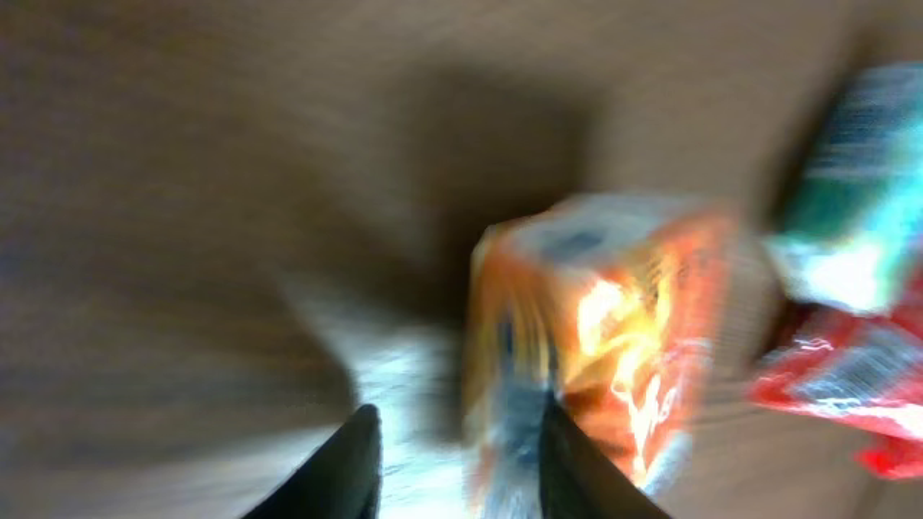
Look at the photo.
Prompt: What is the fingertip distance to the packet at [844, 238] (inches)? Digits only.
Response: 5.6

